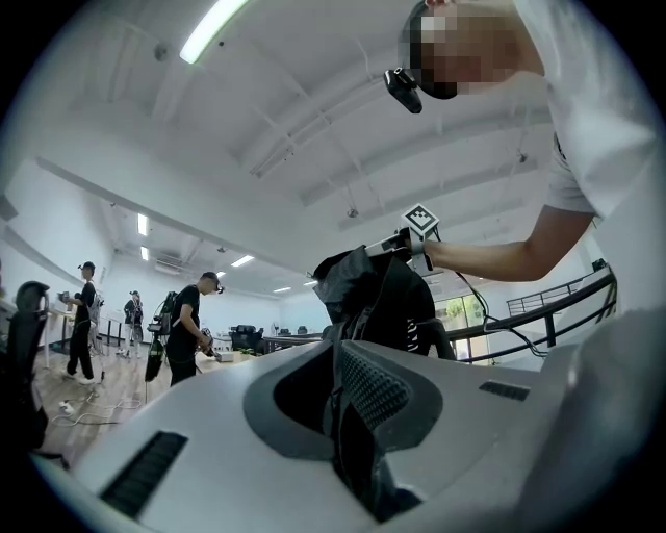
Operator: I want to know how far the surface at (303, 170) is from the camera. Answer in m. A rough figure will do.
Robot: 2.41
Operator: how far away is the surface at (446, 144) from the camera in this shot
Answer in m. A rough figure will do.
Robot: 1.79
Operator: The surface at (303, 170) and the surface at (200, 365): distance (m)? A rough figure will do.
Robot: 2.98
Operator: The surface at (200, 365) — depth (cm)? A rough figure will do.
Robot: 104
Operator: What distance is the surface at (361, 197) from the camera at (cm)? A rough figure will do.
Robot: 320
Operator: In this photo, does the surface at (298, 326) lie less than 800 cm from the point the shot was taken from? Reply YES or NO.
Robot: YES
